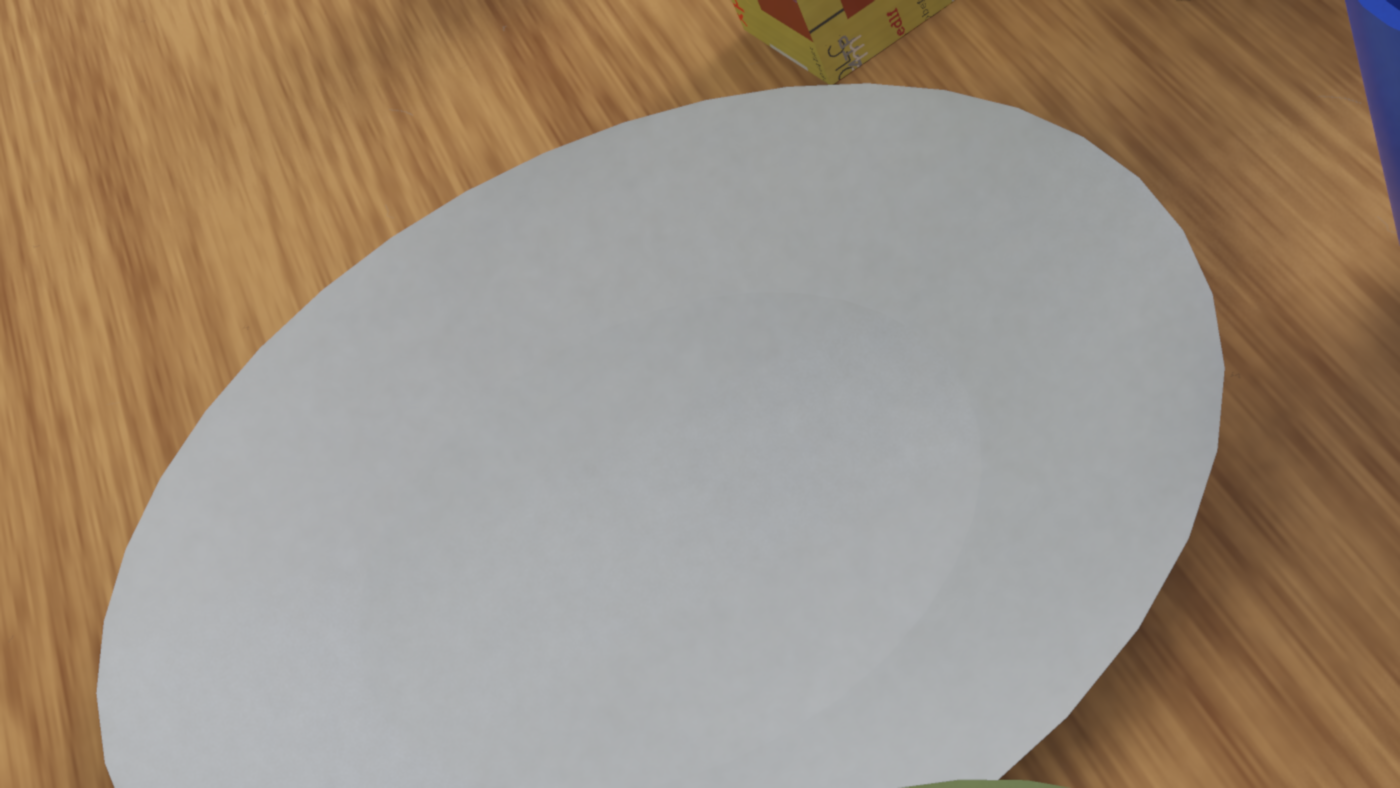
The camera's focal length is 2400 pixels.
**Question:** How far off is the spot at pixel [587, 705] from the plate @ [688, 469]?
**Answer:** The plate @ [688, 469] and the spot at pixel [587, 705] are 5.4 centimeters apart.

**Question:** Please report the distance between the lens and the plate @ [688, 469].
**Answer:** From the viewpoint of this photo, the plate @ [688, 469] is 44.2 centimeters away.

**Question:** i need the depth for the spot at pixel [587, 705]
**Answer:** The camera is separated from the spot at pixel [587, 705] by 40.9 centimeters.

**Question:** Which is nearer to the camera, would you say: the spot at pixel [1206, 573] or the spot at pixel [213, 604]?
**Answer:** The nearer to the camera, of the spot at pixel [1206, 573] and the spot at pixel [213, 604], is the spot at pixel [1206, 573].

**Question:** How far off is the spot at pixel [395, 739] from whoever took this picture?
**Answer:** The depth of the spot at pixel [395, 739] is 41.9 centimeters.

**Question:** At what distance from the camera does the spot at pixel [242, 723] appear?
**Answer:** The spot at pixel [242, 723] appears at a camera distance of 42.4 centimeters.

**Question:** Any idea how far the spot at pixel [213, 604] is from the spot at pixel [395, 739]?
**Answer:** Straight-line distance, the spot at pixel [213, 604] to the spot at pixel [395, 739]: 5.2 centimeters.

